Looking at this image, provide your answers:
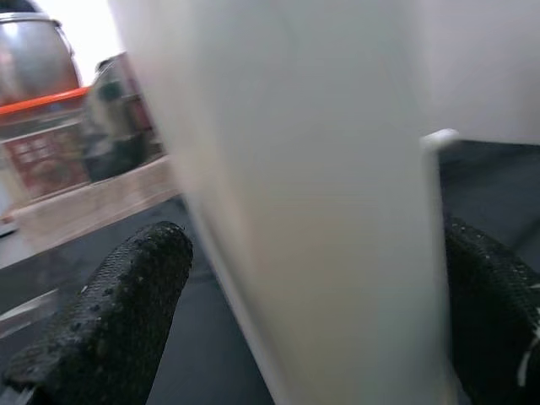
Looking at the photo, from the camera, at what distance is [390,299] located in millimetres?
67

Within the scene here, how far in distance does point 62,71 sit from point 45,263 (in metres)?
0.731

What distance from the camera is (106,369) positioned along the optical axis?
0.185ft

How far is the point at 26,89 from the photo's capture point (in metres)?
0.988

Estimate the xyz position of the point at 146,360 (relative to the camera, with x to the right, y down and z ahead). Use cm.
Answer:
(-2.5, 3.2, 6.8)

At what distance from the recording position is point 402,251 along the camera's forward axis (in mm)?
66

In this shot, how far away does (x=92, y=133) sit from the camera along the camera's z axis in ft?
3.437

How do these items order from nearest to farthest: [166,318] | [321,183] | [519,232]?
[321,183]
[166,318]
[519,232]

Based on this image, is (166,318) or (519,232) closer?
(166,318)

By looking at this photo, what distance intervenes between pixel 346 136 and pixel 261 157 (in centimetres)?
1.5

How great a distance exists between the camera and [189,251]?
101 mm

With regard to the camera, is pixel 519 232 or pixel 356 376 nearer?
pixel 356 376

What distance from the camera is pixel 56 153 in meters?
1.015

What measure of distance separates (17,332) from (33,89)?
0.868m

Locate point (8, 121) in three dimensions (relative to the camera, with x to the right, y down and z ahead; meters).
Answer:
(-0.736, -0.215, 0.952)

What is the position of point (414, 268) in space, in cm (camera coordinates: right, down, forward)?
(2.8, 1.4, 6.7)

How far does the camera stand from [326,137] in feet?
0.194

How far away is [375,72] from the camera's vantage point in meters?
0.058

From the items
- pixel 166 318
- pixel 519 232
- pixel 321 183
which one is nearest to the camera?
pixel 321 183

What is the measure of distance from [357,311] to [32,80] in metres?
1.223

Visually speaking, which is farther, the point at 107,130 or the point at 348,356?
the point at 107,130

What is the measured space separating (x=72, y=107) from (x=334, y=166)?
1163mm

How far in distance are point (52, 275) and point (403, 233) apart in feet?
1.905
